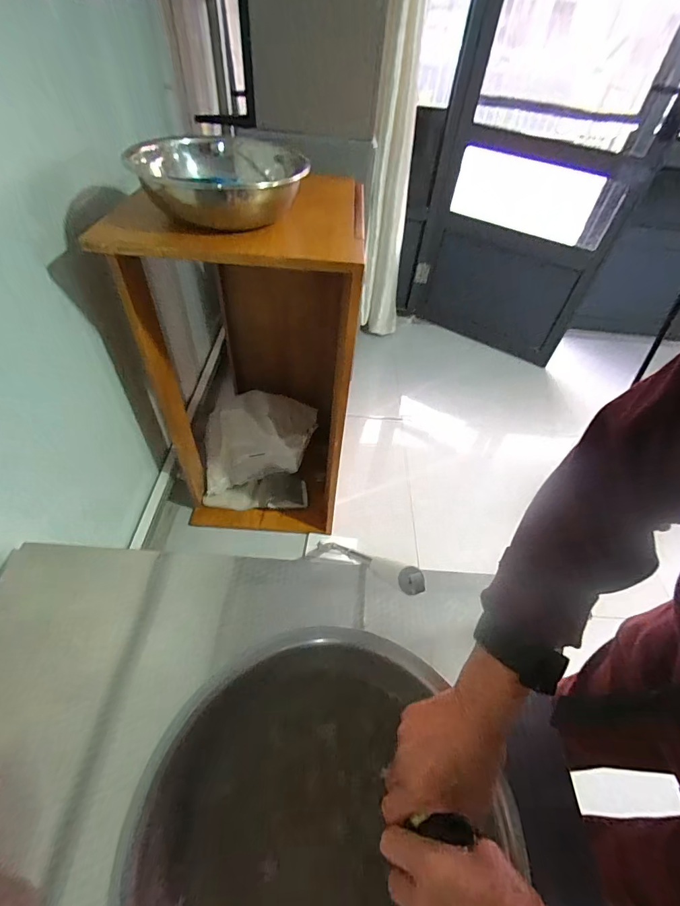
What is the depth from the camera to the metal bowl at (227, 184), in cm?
68.9
